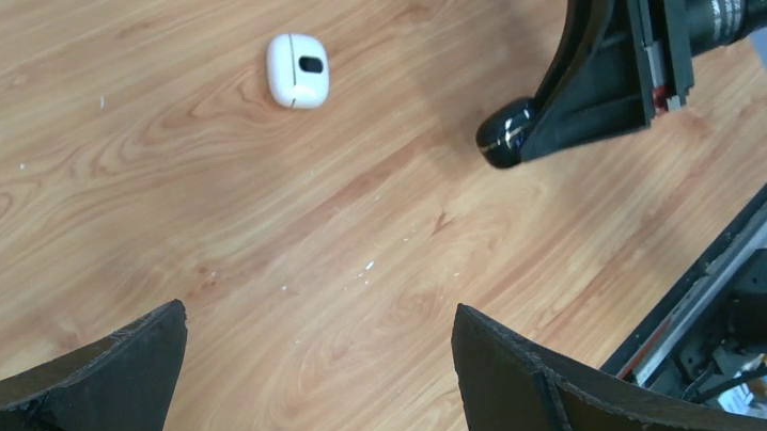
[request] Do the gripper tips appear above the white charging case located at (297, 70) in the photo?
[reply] No
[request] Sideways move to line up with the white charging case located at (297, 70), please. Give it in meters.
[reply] Left: 0.017 m
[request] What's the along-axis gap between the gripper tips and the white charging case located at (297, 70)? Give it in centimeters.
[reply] 23.0 cm
